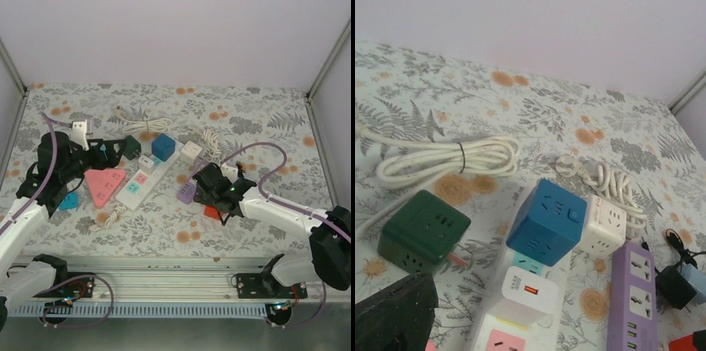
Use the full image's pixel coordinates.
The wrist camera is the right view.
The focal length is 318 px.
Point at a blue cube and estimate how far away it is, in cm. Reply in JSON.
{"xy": [548, 219], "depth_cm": 30.9}
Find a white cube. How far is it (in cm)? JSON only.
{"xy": [605, 223], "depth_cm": 39.4}
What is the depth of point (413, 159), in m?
0.335
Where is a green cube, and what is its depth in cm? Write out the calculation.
Position in the image: (424, 230)
Edges: (399, 267), (443, 201)
Span in the image = sqrt((443 - 399)^2 + (267 - 201)^2) = 79 px
Actual span: about 7.1 cm
Depth = focal length * actual span / span in the image = 318 * 7.1 / 79 = 28.6 cm
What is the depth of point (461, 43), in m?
0.518
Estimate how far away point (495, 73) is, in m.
0.566
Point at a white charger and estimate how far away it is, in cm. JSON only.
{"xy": [528, 292], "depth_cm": 26.4}
